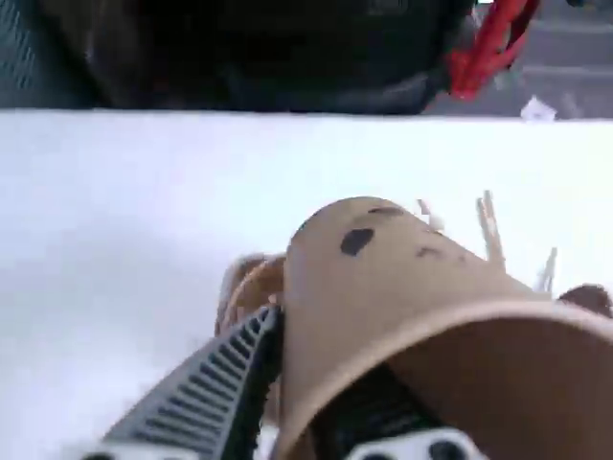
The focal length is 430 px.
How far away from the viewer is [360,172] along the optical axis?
0.433 meters

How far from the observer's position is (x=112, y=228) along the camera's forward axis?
15.06 inches

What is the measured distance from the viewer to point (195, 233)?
1.271 feet

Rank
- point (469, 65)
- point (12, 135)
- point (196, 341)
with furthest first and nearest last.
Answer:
1. point (469, 65)
2. point (12, 135)
3. point (196, 341)

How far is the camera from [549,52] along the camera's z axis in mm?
1508

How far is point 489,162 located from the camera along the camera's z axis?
450mm

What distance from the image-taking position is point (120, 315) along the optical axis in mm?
349

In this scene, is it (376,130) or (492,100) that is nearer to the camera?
(376,130)

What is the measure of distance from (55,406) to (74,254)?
121mm

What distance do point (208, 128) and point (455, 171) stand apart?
0.839 ft

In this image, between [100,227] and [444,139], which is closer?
[100,227]

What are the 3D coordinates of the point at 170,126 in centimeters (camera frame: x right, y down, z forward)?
(-13.8, -10.6, 43.9)

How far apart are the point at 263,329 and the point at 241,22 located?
2.127 ft

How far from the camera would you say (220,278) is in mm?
371

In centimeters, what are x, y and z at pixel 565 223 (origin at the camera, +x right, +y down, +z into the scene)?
(25.4, -0.8, 42.5)

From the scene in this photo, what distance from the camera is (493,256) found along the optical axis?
0.402 metres

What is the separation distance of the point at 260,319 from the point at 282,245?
26.8 centimetres

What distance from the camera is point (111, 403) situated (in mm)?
320

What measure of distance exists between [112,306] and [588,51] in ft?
5.884

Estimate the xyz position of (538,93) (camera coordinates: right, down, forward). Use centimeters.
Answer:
(75.6, -45.0, 141.1)

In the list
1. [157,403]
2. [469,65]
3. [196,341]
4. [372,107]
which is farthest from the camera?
[469,65]

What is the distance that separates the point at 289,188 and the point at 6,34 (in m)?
0.752

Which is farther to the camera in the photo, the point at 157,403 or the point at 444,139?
the point at 444,139
